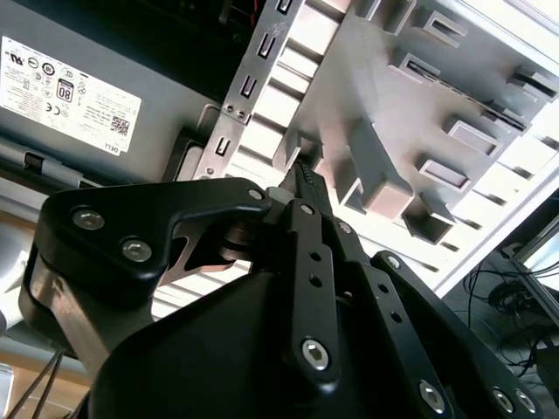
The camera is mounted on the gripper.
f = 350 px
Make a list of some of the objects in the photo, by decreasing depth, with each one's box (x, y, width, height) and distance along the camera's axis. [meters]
- black cable: [516, 325, 39, 53], 1.733 m
- black cable: [487, 279, 58, 36], 1.572 m
- black cable: [462, 270, 25, 33], 1.526 m

